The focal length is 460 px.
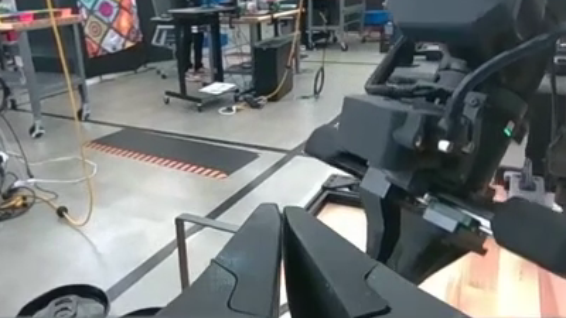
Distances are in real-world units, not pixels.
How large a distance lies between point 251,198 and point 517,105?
8.254 feet

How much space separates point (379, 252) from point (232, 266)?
24.1cm

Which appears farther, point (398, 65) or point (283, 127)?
point (283, 127)

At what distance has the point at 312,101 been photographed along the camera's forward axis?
471.2 centimetres

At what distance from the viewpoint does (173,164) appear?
3.24 m

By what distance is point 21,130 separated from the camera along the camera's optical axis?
3.94 metres

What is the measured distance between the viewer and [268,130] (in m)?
3.89

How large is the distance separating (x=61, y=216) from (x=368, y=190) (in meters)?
2.63

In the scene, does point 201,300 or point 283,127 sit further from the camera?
point 283,127

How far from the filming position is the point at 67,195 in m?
2.79

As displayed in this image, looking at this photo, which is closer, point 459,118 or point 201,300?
point 201,300

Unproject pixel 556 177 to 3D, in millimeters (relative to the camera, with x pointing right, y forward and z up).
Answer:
(376, 670, -25)

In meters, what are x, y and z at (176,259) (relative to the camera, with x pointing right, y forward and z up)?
(-0.512, 2.157, -0.477)

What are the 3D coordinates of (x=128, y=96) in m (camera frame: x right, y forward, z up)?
(-1.762, 5.036, 0.705)

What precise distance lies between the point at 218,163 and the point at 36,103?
73.74 inches

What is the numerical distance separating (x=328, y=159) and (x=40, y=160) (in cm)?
355.7

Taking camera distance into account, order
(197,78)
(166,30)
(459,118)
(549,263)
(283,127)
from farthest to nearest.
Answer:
(166,30) → (197,78) → (283,127) → (459,118) → (549,263)

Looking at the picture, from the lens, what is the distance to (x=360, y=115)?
25.4 cm

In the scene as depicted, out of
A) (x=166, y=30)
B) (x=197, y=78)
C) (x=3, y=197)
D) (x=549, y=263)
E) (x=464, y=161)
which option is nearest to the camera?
(x=549, y=263)

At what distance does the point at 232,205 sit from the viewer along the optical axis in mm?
2662

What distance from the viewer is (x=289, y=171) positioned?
3.10 meters

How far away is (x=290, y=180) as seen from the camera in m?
2.98

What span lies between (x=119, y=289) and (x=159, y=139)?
77.75 inches
